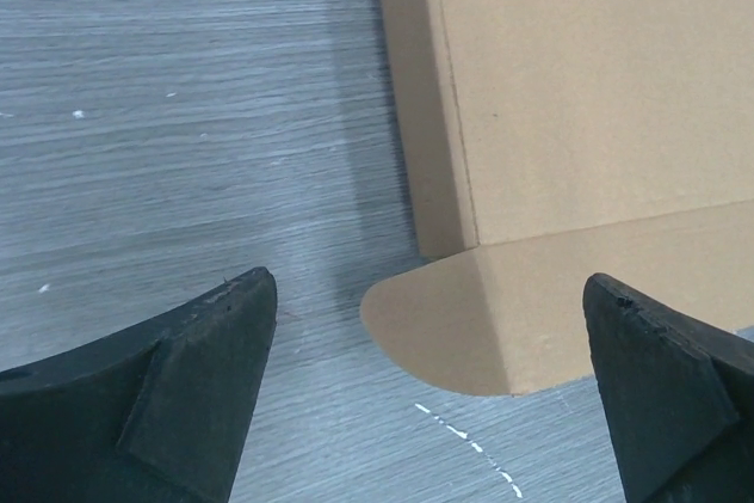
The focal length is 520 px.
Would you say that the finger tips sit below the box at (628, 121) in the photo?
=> Yes.
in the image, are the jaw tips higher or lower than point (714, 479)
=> In the image, the jaw tips appear higher than point (714, 479).
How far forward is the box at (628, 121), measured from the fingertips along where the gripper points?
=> I'd say 10.4cm.
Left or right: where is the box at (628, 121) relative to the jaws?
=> Easy: right.
